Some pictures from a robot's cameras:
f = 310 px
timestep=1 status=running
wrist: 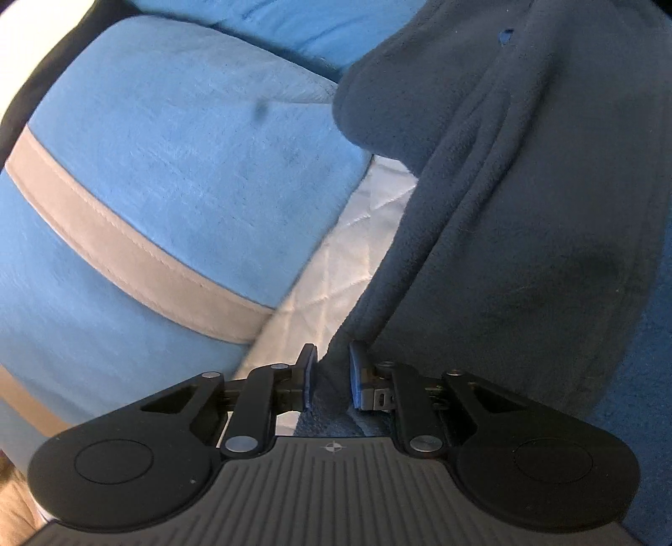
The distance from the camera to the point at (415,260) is 124 millimeters.
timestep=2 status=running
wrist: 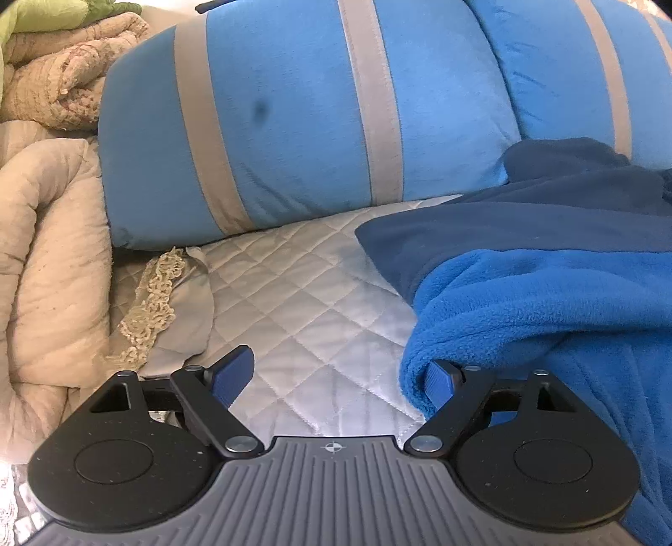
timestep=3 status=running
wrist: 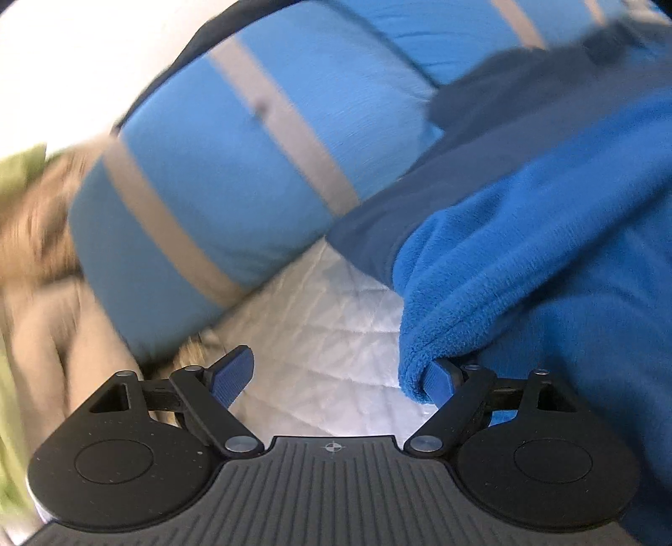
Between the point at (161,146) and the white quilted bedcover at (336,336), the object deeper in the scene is the point at (161,146).
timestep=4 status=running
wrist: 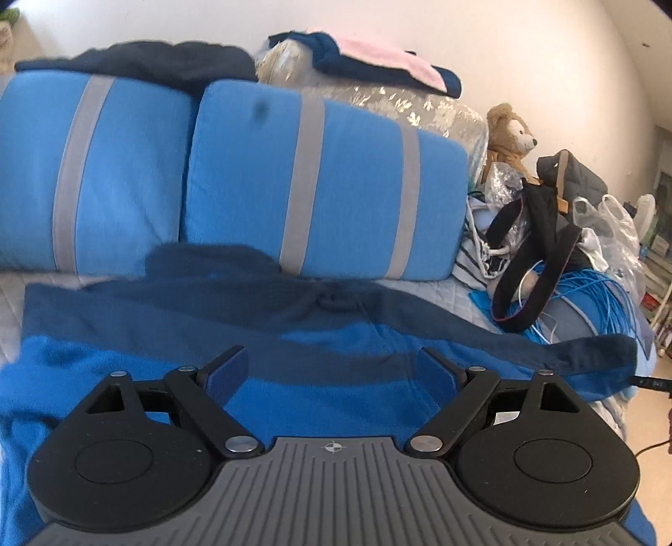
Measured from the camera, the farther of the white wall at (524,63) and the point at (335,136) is the white wall at (524,63).
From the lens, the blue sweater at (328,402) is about 266 millimeters away.
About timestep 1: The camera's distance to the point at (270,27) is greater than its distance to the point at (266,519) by 129 millimeters.
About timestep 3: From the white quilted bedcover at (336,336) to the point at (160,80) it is 414 millimeters.
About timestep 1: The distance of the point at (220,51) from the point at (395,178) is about 155 millimeters.
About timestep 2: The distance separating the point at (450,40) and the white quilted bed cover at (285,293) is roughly 341 millimeters.
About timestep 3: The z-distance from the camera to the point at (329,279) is 316 millimeters.
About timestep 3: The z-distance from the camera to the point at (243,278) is 383 millimeters.
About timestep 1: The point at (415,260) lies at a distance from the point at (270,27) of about 203 millimeters.
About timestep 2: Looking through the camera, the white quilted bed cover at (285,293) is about 289 millimeters away.
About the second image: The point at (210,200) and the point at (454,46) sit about 340 millimeters from each other.
